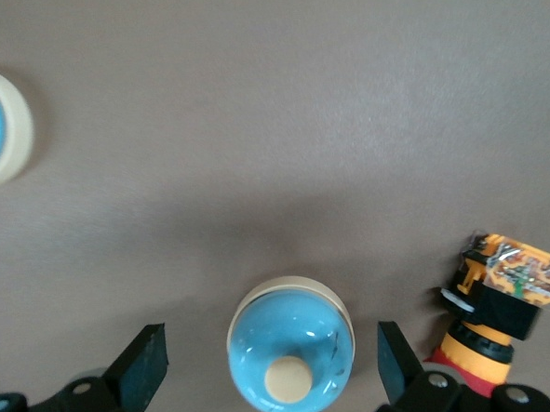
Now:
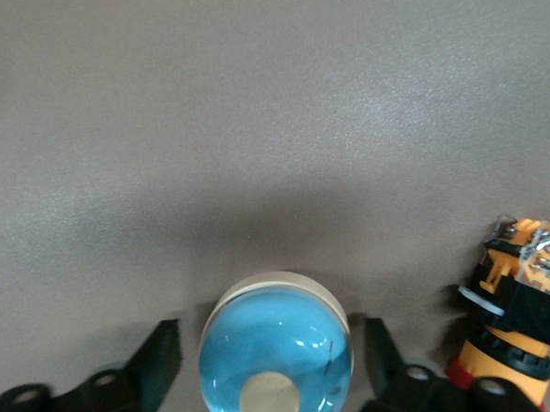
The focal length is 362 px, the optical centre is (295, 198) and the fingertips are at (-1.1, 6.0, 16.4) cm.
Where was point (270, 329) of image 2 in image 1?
[287, 323]
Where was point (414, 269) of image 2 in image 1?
[405, 274]
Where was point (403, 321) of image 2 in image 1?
[396, 317]
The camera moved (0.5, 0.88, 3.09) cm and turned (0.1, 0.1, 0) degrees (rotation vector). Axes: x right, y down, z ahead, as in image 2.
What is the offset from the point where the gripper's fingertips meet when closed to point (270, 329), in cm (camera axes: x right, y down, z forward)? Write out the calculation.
In image 1: (287, 323)
Lens distortion: small, but the shift is too small to rely on once the turn is undone
Depth: about 11.9 cm
Right of the camera = (x - centre x) * depth / focal length = (270 - 295) * 11.9 / 362 = -0.8 cm
Down from the camera = (y - centre y) * depth / focal length = (329 - 198) * 11.9 / 362 = 4.3 cm
From the fingertips = (right, down, depth) - fingertips = (-0.8, 4.3, 11.9) - (-1.1, 6.0, 16.4) = (0.3, -1.7, -4.5) cm
If I closed now, would that point be between the fingertips? no
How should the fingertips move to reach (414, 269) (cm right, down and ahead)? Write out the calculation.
In image 1: (405, 274)
Lens distortion: small
Without the rotation = (405, 274) rotated by (-0.1, -0.1, 0) degrees = (404, 275)
Parallax in x = 404 - 414 = -10 px
Pixels from centre = 404 - 295 = 109 px
Depth = (focal length * move right - pixels from centre * move ahead) / parallax = (362 * 0.5 - 109 * 3.09) / (-10) = (181 - 336.81) / (-10) = -155.81 / (-10) = 15.6 cm
Right of the camera = (x - centre x) * depth / focal length = (414 - 295) * 15.6 / 362 = 5.1 cm
Down from the camera = (y - centre y) * depth / focal length = (269 - 198) * 15.6 / 362 = 3.1 cm
From the fingertips = (right, down, depth) - fingertips = (5.1, 3.1, 15.6) - (-1.1, 6.0, 16.4) = (6.2, -2.9, -0.8) cm
If I closed now, would that point be between the fingertips? no
